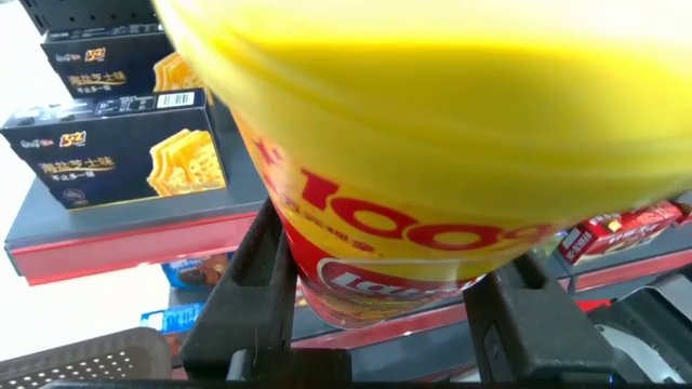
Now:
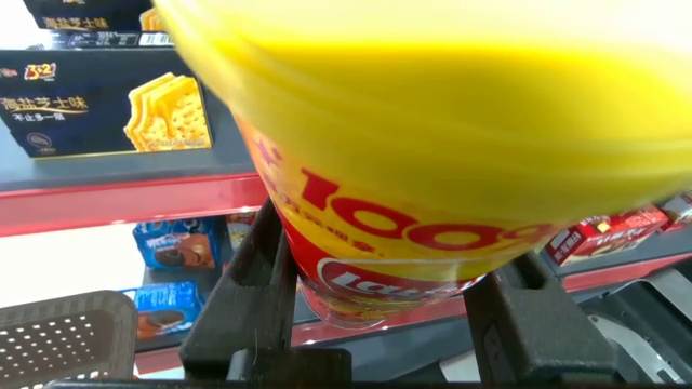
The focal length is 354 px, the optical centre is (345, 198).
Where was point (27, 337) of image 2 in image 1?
[75, 373]
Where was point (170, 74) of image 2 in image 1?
[186, 130]
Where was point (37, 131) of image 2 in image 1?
[71, 187]
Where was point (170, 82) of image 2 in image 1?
[186, 137]
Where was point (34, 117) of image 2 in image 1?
[68, 176]
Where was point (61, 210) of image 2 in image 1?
[96, 256]
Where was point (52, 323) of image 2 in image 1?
[96, 360]
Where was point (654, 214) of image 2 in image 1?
[667, 210]
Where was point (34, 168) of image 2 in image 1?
[70, 217]
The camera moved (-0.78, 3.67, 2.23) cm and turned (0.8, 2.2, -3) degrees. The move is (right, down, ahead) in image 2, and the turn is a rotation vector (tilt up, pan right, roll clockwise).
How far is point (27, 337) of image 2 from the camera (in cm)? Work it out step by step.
Match in image 1: (75, 373)
Lens distortion: small
With the camera's turn undone = (75, 373) rotated by (-0.8, -2.2, 3) degrees = (41, 370)
Parallax in y = 370 - 337 = 33 px
Pixels from centre = 370 - 198 = 172 px
Depth = (focal length × move down - pixels from centre × move ahead) / parallax = (354 × 3.67 - 172 × 2.23) / 33 = (1299.18 - 383.56) / 33 = 915.62 / 33 = 27.7 cm
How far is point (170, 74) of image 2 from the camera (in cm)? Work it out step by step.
Match in image 1: (186, 130)
Lens distortion: small
With the camera's turn undone = (186, 130) rotated by (-0.8, -2.2, 3) degrees = (174, 125)
Parallax in y = 125 - 74 = 51 px
Pixels from centre = 125 - 198 = -73 px
Depth = (focal length × move down - pixels from centre × move ahead) / parallax = (354 × 3.67 - (-73) × 2.23) / 51 = (1299.18 - (-162.79)) / 51 = 1461.97 / 51 = 28.7 cm
